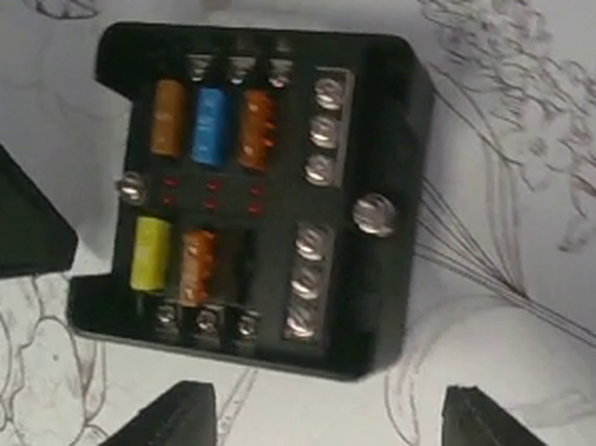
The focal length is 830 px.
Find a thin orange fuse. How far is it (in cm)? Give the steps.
Position in the image: (261, 113)
Opposite edges: (256, 89), (256, 170)
Size in pixels = 170 - 89 = 81 px
Physical size ≈ 2.0 cm
Depth = focal length · physical size / size in pixels = 830 · 2.0 / 81 = 20.5 cm
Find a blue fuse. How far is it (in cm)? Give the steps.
Position in the image: (214, 119)
Opposite edges: (208, 163), (217, 90)
Size in pixels = √((217 - 208)² + (163 - 90)²) = 74 px
Physical size ≈ 1.9 cm
Depth = focal length · physical size / size in pixels = 830 · 1.9 / 74 = 21.3 cm
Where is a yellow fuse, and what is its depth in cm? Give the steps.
Position in the image: (153, 233)
Opposite edges: (146, 289), (155, 218)
Size in pixels = √((155 - 146)² + (289 - 218)²) = 72 px
Physical size ≈ 1.9 cm
Depth = focal length · physical size / size in pixels = 830 · 1.9 / 72 = 21.9 cm
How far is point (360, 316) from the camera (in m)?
0.214
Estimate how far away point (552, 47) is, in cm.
22.2
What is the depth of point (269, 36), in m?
0.212
